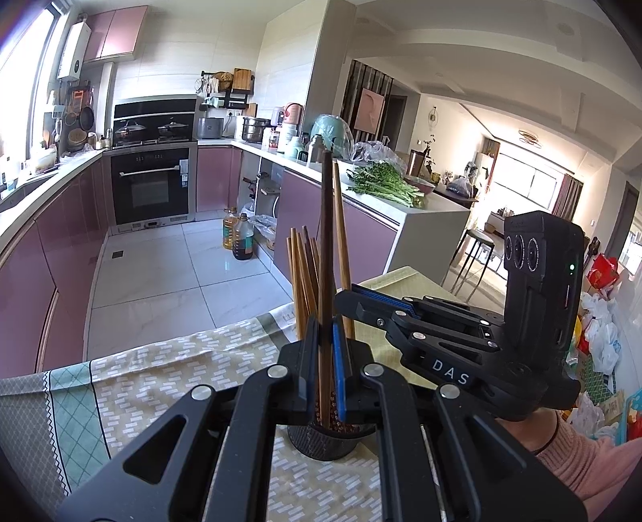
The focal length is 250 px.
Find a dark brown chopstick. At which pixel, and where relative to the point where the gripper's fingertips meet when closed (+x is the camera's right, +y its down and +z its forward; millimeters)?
(325, 249), offset (1, -40, -7)

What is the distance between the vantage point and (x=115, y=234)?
5.469ft

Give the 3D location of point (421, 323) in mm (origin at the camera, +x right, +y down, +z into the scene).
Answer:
(58, 37, 135)

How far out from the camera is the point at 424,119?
3935mm

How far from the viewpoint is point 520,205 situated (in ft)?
15.346

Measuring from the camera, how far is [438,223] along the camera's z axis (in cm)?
90.7

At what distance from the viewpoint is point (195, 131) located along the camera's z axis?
1929 mm

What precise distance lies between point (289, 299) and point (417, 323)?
1.439m

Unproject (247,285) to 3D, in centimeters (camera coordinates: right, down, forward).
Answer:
(-49.7, 16.7, 156.3)

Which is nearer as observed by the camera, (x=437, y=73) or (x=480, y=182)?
(x=437, y=73)

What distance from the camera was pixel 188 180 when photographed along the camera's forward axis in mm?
1929

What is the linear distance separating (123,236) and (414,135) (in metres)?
4.713

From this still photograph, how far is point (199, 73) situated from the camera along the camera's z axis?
177.8 cm

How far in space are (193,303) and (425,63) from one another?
3.876 metres

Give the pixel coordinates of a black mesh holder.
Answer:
[325, 442]

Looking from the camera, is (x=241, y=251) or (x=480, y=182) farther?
(x=480, y=182)

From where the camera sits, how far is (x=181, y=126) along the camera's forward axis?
1.767 meters

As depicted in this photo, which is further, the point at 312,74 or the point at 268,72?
the point at 268,72

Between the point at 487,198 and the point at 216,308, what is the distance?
6.633 metres

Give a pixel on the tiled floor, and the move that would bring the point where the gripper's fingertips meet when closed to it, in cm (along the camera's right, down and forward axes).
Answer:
[161,281], offset (-107.5, 11.0, 125.0)
